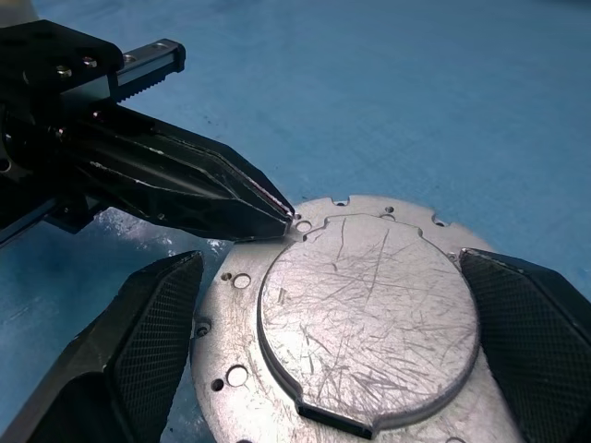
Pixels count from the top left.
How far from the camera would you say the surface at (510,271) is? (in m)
Somewhere near 0.079 metres.

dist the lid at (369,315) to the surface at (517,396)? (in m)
0.033 metres or so.

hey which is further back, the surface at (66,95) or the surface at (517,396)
The surface at (66,95) is further away.

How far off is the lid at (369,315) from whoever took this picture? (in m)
It's about 0.085 metres away.

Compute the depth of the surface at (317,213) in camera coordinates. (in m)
Depth: 0.113 metres.

